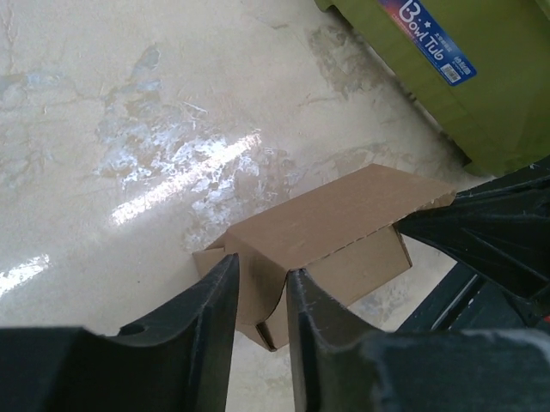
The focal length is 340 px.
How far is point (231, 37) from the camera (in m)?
0.301
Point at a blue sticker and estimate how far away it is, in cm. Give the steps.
Pixel: (423, 23)
Edge pixels: (416, 46), (440, 26)
Size in pixels = sqrt((440 - 416)**2 + (46 - 26)**2) = 31 px
Physical size ~ 2.5 cm
Distance = focal length * physical size / size in pixels = 340 * 2.5 / 31 = 27.4 cm
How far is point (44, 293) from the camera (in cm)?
22.3
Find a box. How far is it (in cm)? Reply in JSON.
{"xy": [333, 231], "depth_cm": 15.5}
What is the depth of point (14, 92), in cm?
23.1
